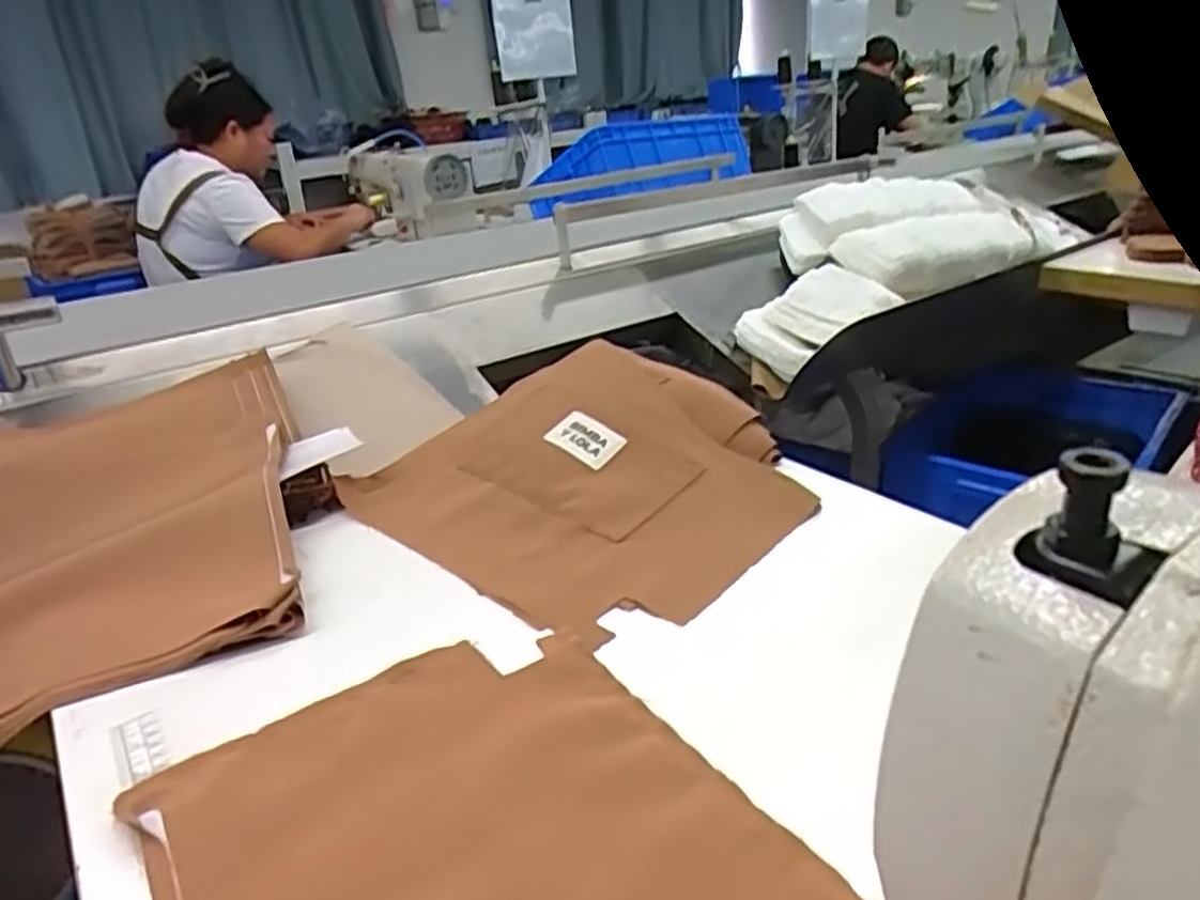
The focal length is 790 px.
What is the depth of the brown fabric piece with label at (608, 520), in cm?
64.2
